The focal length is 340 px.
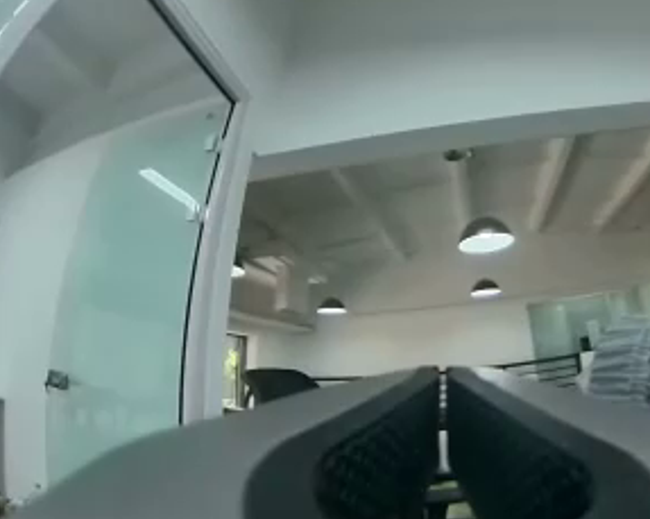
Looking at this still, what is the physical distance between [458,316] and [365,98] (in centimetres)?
520.2

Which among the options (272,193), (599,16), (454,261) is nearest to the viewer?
(599,16)

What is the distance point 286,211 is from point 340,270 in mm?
2181

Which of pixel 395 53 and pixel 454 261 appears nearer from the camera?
pixel 395 53

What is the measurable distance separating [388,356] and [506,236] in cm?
422.0

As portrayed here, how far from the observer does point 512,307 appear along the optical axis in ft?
18.08

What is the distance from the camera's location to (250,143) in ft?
5.34

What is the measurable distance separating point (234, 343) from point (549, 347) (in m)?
5.45

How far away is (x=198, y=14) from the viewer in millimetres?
1240

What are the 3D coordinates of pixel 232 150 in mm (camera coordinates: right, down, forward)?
(-426, -464, 1521)

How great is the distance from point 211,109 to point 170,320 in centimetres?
93.6

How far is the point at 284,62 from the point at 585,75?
5.529ft

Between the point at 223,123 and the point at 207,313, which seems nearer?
the point at 207,313

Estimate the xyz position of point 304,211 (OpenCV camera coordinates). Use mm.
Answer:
(-313, -692, 5166)

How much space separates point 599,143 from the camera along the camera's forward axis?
319.3cm

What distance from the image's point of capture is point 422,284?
20.485 feet

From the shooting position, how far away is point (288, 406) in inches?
3.60

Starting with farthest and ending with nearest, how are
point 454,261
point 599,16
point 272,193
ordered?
point 454,261 > point 272,193 > point 599,16

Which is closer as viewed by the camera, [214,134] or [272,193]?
[214,134]

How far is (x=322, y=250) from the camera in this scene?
635.5cm

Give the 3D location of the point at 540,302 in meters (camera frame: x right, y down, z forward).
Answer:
(3.751, 0.910, 5.328)

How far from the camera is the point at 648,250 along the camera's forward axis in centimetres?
449.0

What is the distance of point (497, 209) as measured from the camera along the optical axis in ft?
16.33
